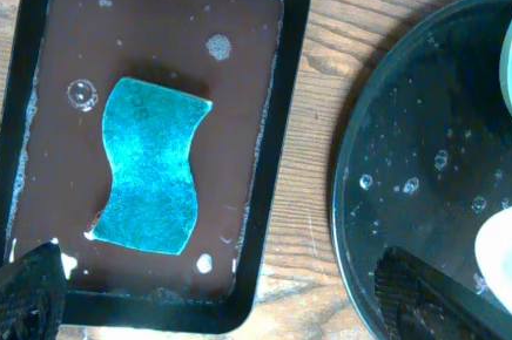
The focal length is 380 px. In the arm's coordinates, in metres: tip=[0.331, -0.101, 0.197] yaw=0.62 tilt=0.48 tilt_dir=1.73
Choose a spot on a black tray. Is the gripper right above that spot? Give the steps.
Black tray: pixel (92, 310)
Where the gripper would land: (161, 169)
Gap right in the picture ~ -0.049 m
Gap up in the picture ~ -0.106 m
Picture right, in the arm's axes = (cos(yaw), sin(yaw)) = (cos(0.62), sin(0.62)) = (0.814, 0.581)
Picture up, in the arm's axes = (-sin(yaw), cos(yaw)) = (-0.581, 0.814)
Move = gap right * picture right + gap up * picture up = -0.049 * (0.814, 0.581) + (-0.106) * (-0.581, 0.814) = (0.022, -0.115) m
Target = tip + move = (0.331, -0.101) + (0.022, -0.115) = (0.353, -0.216) m
Length of the move = sqrt(0.022**2 + (-0.115)**2) = 0.117 m
Lined up (within 0.02 m)? 0.117 >= 0.02, so no
